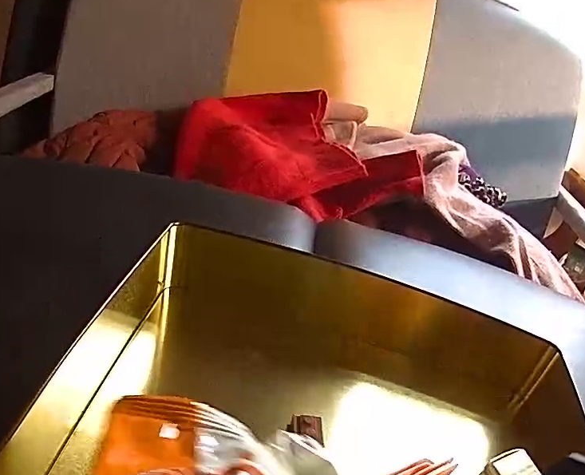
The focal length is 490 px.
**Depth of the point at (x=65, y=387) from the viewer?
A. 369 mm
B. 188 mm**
B. 188 mm

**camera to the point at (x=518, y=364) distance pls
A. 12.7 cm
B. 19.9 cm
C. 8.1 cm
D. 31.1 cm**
D. 31.1 cm

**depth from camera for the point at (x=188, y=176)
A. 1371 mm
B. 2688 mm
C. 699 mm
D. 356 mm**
C. 699 mm

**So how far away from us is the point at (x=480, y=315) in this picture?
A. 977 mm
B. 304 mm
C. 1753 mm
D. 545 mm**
B. 304 mm

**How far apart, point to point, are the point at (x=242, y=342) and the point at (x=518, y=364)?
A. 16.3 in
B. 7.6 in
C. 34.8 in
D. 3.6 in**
B. 7.6 in

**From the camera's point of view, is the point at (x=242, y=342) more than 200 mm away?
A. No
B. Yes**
B. Yes

